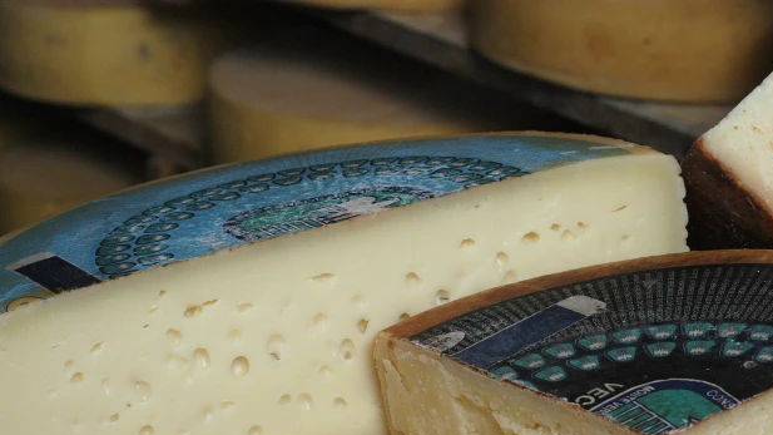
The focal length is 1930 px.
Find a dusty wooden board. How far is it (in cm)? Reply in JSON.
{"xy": [544, 95], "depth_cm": 166.1}
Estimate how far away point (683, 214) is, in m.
1.378
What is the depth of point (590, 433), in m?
1.159
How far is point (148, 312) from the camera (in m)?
1.255
